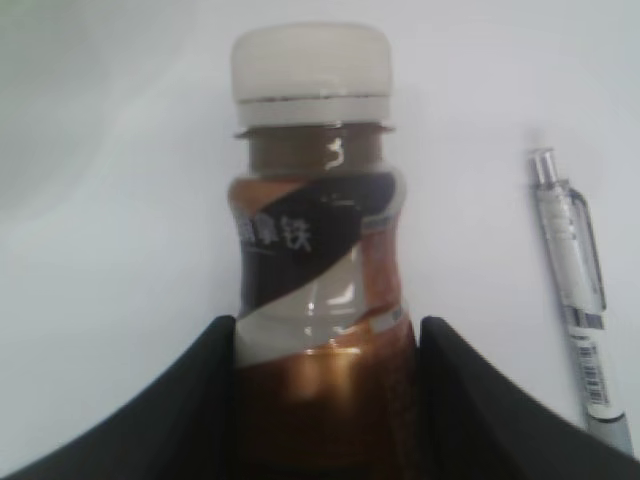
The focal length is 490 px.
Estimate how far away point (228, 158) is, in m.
0.17
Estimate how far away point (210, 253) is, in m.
0.17
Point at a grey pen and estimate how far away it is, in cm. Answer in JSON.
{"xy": [563, 207], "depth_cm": 16.4}
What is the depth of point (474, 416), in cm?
8.1
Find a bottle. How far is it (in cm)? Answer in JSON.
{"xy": [325, 340], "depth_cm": 9.4}
